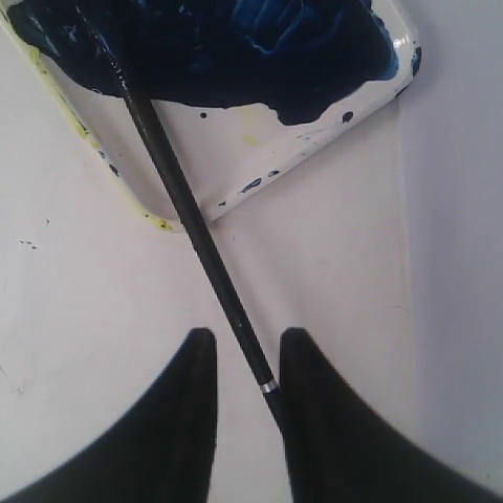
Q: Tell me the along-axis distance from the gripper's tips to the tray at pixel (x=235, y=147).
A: 19 cm
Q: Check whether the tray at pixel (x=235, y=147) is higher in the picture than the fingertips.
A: yes
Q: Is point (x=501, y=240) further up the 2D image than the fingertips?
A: yes
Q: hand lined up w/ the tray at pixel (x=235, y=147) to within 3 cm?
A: yes
